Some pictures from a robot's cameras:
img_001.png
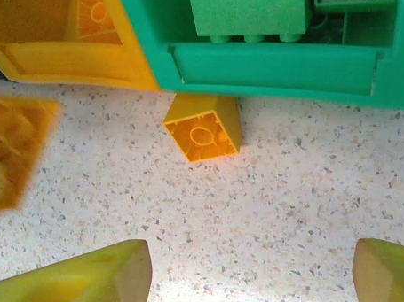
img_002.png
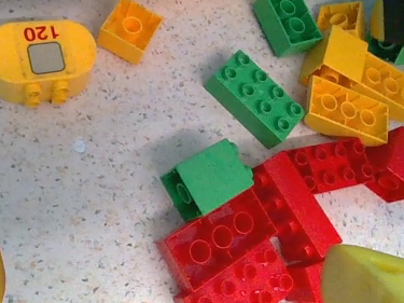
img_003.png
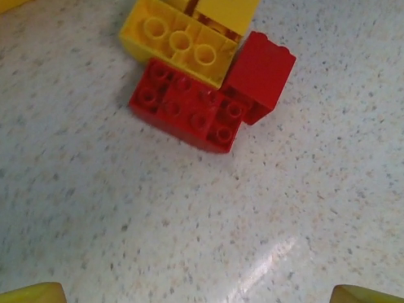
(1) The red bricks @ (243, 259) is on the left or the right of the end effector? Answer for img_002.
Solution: Right.
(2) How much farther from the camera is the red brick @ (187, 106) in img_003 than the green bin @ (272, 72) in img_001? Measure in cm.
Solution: 2.8 centimeters.
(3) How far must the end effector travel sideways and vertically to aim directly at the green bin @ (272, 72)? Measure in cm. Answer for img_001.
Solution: 1.0 centimeters right, 2.6 centimeters up.
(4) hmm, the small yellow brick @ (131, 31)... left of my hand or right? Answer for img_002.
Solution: Left.
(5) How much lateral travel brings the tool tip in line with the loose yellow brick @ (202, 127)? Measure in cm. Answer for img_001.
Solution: 2.5 centimeters left.
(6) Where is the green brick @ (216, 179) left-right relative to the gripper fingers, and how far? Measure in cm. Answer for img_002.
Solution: 3.0 centimeters right.
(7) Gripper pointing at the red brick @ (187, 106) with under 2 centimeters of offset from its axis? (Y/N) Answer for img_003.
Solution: N.
